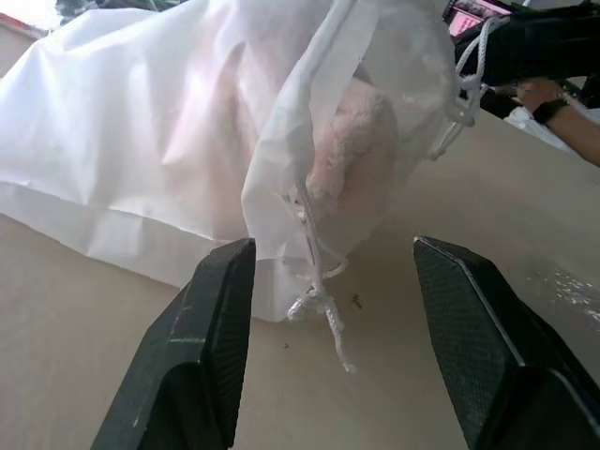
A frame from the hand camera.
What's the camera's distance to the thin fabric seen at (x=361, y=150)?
Estimated at 122 mm.

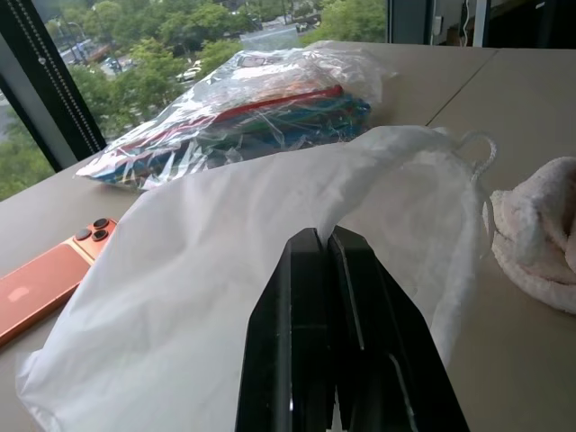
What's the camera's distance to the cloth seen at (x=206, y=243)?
Estimated at 163 mm.

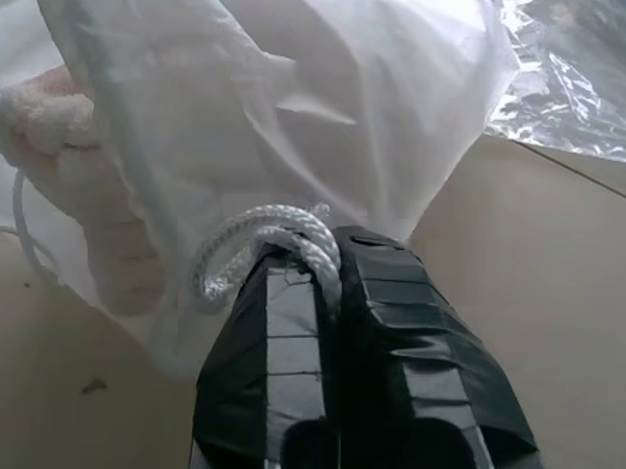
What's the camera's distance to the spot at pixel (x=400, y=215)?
Estimated at 150 mm.

